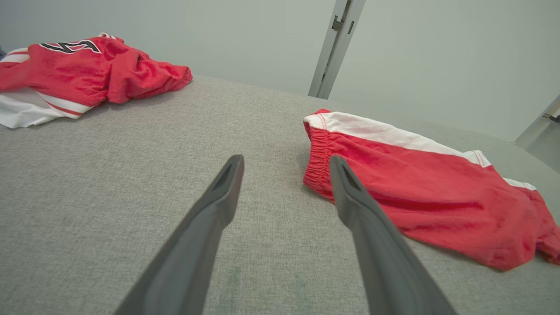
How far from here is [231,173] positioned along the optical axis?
92 mm

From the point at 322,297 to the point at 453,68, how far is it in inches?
34.85

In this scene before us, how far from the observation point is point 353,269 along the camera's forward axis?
0.565ft

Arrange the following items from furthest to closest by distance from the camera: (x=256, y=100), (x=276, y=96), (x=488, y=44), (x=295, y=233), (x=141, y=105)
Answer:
(x=488, y=44)
(x=276, y=96)
(x=256, y=100)
(x=141, y=105)
(x=295, y=233)

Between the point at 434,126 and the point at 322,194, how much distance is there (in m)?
0.396

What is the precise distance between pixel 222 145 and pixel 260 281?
0.147m

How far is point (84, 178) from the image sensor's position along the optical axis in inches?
7.10

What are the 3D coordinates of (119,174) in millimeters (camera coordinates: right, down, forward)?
(-146, 22, 191)

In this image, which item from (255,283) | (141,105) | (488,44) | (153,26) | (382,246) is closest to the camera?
(382,246)

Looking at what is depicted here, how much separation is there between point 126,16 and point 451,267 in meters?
0.859

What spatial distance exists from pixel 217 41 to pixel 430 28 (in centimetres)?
64.8

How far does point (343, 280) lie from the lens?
164 millimetres

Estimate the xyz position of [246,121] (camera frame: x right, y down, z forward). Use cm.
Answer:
(-4.6, -4.0, 29.5)

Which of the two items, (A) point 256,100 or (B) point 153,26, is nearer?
(A) point 256,100

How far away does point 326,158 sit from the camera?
0.203 metres

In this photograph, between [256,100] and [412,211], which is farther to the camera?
[256,100]

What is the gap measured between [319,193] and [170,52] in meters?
0.666

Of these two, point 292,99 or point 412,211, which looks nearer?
point 412,211

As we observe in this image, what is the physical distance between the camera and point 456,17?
61.3 cm

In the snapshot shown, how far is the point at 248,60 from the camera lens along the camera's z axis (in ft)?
2.195

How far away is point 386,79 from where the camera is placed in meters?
0.726

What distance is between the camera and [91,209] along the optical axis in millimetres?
162

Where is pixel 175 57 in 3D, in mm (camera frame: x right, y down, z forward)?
(-322, -289, 652)
